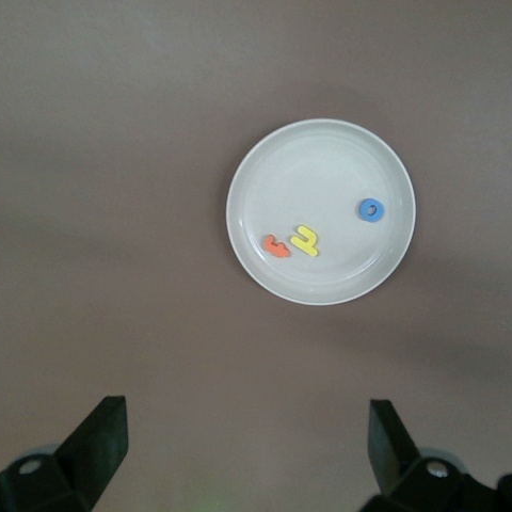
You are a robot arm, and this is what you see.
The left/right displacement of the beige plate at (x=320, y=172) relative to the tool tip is 58 millimetres to the right.
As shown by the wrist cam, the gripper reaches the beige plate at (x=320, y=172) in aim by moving up.
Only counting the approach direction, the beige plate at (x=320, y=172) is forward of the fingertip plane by 291 millimetres.
